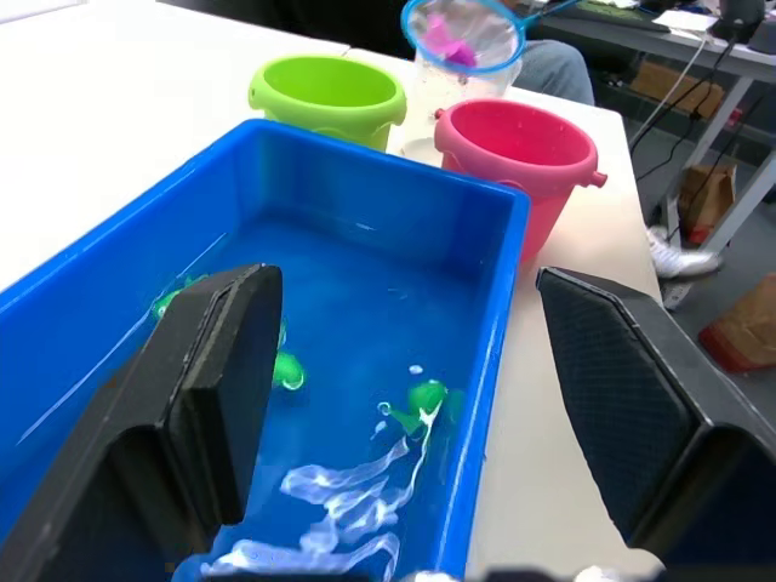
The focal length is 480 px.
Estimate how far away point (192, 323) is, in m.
0.065
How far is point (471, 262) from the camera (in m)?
0.297
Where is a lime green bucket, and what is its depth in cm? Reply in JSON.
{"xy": [341, 97], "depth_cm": 36.7}
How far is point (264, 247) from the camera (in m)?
0.304
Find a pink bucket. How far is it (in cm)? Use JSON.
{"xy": [518, 146], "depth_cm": 35.5}
